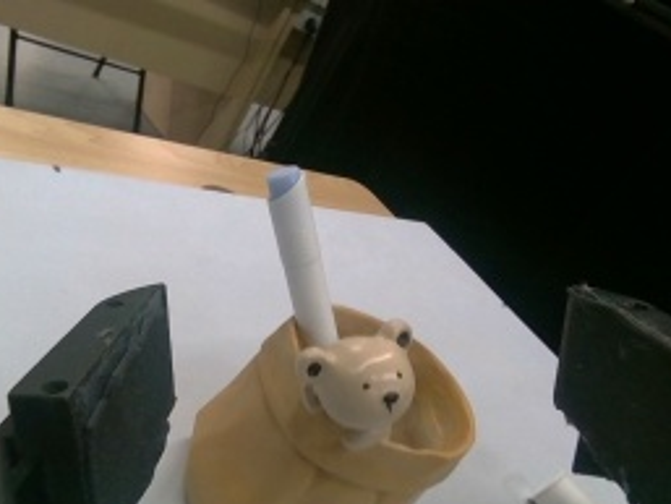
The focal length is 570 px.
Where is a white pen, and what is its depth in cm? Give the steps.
Pixel: (301, 257)
Edges: (279, 260), (320, 252)
Size in pixels = √((320 − 279)² + (260 − 252)²) = 42 px
Real size ≈ 1.3 cm
Depth = focal length × real size / size in pixels = 570 × 1.3 / 42 = 17.6 cm
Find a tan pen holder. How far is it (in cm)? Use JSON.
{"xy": [330, 458], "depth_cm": 16.8}
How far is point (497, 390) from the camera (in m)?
0.41
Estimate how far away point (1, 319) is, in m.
0.23
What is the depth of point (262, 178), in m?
0.53
